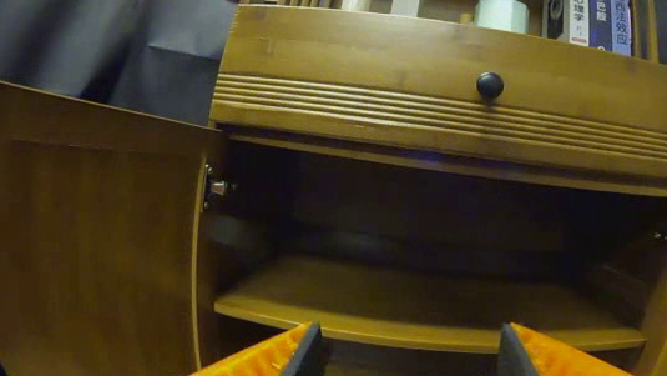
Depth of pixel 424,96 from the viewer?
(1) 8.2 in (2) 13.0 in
(2) 13.0 in

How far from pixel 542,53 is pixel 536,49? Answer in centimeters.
0.7 cm

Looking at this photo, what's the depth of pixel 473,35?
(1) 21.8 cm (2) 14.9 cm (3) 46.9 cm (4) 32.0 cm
(4) 32.0 cm

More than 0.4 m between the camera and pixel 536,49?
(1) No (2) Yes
(1) No

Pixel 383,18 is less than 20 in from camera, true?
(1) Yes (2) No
(1) Yes

